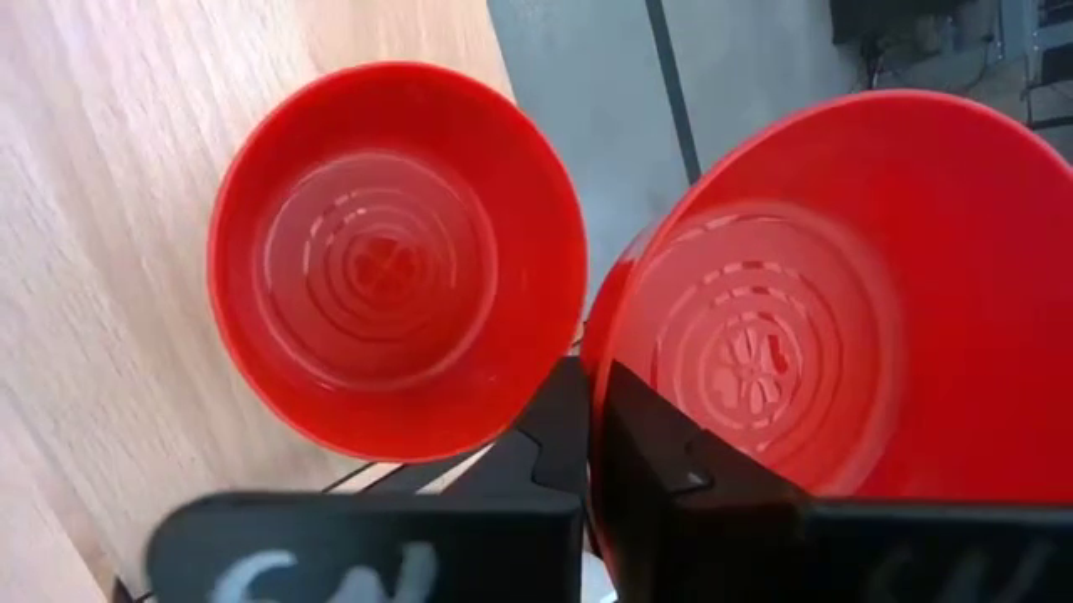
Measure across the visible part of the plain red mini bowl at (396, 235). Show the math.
Real size ≈ 12.6 cm
Edge pixels: (281, 416), (510, 102)
Size in the image = √((510 − 281)² + (416 − 102)²) = 389 px
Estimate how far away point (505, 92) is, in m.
0.260
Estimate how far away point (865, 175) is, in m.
0.136
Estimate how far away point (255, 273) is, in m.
0.189
